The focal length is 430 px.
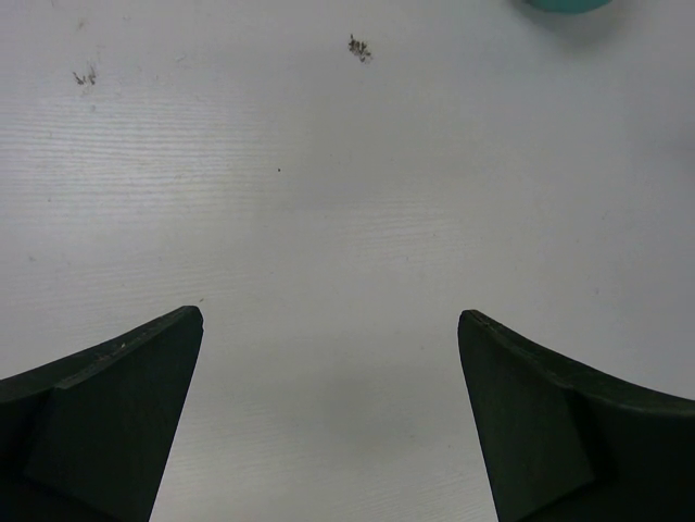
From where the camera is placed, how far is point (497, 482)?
11.2 cm

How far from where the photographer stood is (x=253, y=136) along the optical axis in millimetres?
314

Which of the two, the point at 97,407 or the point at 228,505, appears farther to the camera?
the point at 228,505

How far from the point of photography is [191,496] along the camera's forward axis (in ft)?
1.005

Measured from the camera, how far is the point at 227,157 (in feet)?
1.014

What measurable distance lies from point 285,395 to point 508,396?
24.3 cm

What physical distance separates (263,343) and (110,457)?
22.6 centimetres

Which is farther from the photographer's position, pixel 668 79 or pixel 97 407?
pixel 668 79

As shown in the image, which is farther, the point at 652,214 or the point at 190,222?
the point at 652,214

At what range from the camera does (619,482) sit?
64 millimetres

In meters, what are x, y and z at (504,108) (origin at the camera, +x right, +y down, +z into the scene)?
(0.140, -0.138, 0.365)

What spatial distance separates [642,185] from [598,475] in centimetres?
43.1

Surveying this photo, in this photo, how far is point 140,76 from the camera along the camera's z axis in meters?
0.294

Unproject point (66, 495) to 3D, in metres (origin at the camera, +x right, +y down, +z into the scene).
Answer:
(-0.052, 0.043, 0.079)

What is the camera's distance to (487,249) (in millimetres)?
363

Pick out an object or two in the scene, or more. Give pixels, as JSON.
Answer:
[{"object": "teal cup", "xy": [570, 5]}]

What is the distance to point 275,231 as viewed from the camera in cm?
31.9

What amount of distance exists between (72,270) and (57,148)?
8.2 cm
